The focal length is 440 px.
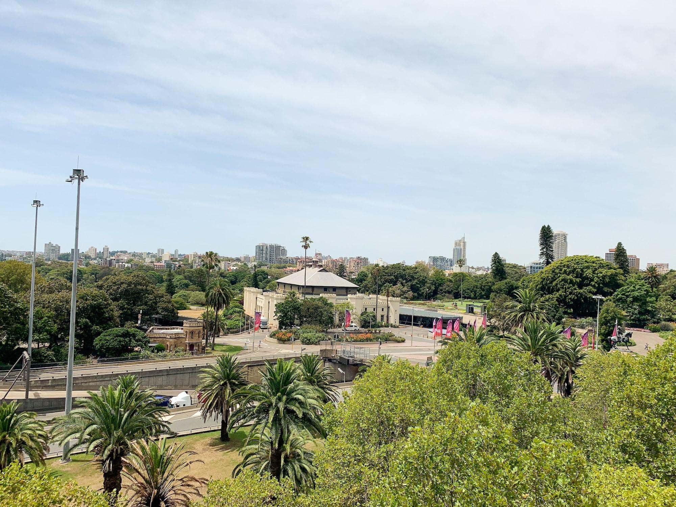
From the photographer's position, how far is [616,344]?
54500mm

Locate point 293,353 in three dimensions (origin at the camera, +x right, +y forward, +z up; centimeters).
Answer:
(-559, 5466, -1246)

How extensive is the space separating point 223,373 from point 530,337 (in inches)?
869

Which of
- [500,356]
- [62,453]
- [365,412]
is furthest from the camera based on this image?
[62,453]

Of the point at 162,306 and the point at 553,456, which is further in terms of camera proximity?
the point at 162,306

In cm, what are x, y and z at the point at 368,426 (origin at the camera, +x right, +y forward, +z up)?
(128, 1831, -724)

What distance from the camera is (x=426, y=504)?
11289 mm

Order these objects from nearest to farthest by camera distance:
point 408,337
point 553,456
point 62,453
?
point 553,456
point 62,453
point 408,337

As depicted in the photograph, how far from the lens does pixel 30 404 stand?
3456 cm

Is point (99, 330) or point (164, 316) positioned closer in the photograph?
point (99, 330)

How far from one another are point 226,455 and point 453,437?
19.5 meters

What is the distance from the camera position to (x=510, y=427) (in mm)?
12906

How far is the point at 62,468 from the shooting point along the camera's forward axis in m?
24.8

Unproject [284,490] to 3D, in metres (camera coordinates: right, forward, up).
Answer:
(-1.76, 14.52, -7.87)

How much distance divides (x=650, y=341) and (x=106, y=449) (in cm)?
7386

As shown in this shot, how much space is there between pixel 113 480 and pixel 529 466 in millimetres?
17255

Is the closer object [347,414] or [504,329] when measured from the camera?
[347,414]

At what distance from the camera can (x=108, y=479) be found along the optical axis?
19047mm

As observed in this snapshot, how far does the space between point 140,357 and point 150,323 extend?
24.7 meters

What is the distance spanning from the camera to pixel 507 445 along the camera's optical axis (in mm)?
12578

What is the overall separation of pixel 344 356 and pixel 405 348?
51.8 feet

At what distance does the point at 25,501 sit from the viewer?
34.5ft

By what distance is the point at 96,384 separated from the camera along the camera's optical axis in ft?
129
